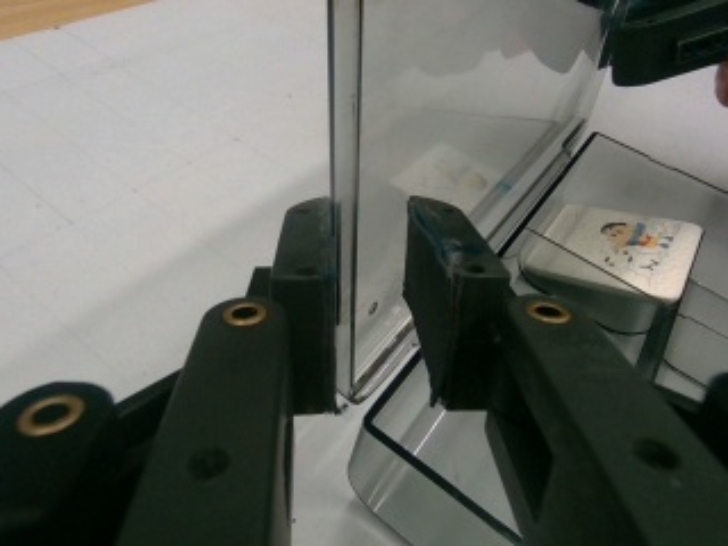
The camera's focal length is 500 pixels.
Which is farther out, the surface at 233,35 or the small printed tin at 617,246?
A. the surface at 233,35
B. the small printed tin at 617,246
A

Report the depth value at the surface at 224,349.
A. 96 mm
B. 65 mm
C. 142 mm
B

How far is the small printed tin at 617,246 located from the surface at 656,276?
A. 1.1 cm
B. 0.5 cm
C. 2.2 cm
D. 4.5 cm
C

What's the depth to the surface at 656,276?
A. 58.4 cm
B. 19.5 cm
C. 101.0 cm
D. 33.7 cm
B

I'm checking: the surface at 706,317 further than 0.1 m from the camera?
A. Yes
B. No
A

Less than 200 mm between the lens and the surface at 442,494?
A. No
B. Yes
B

